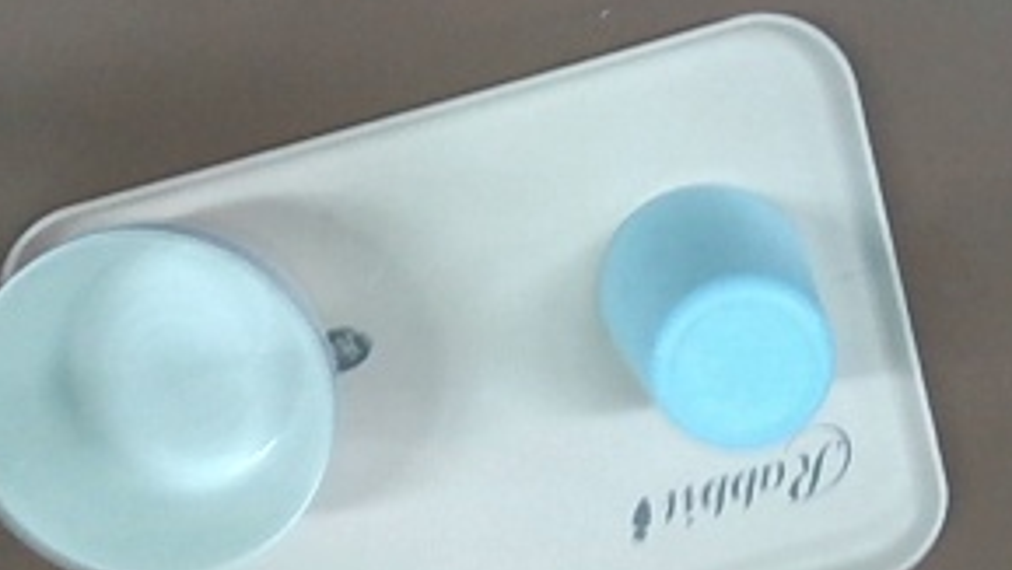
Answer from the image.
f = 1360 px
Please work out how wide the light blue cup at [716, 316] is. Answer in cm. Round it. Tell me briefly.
In reality, the light blue cup at [716, 316] is 6 cm wide.
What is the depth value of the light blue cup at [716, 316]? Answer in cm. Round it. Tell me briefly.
Looking through the camera, the light blue cup at [716, 316] is about 39 cm away.
